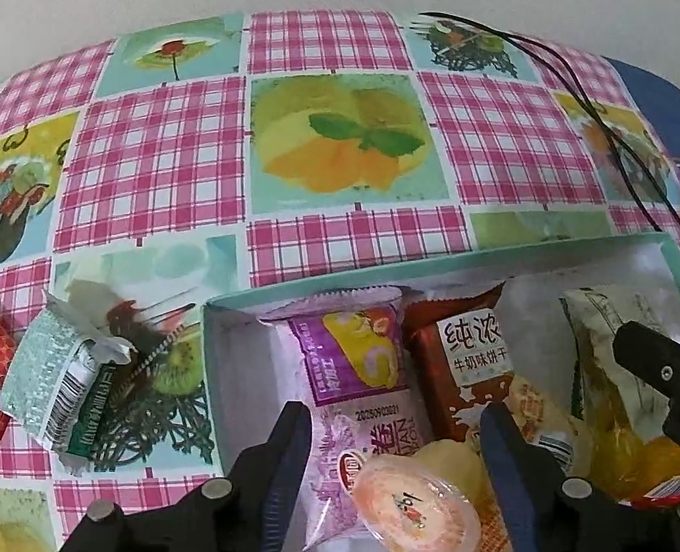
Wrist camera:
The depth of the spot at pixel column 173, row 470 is 6.4 inches.
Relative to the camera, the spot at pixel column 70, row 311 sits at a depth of 7.0 inches.
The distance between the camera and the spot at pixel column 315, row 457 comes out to 5.5 inches.
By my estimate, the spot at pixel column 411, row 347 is 6.7 inches from the camera.
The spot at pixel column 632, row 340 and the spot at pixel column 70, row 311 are 10.2 inches apart.
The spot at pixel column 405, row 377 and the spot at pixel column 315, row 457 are 1.9 inches apart.
